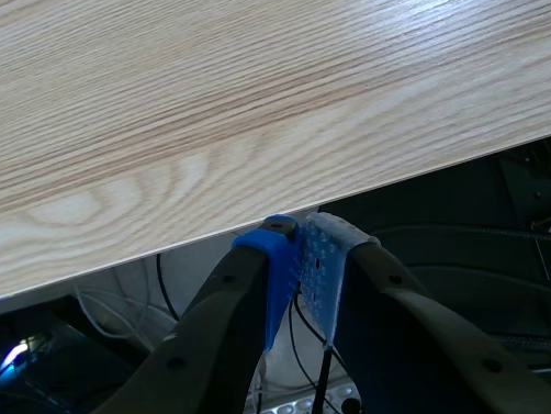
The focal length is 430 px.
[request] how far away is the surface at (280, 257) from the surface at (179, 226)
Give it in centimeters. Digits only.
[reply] 8.5
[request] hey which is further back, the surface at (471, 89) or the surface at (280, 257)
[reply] surface at (471, 89)
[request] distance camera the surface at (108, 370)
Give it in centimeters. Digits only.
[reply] 83.5
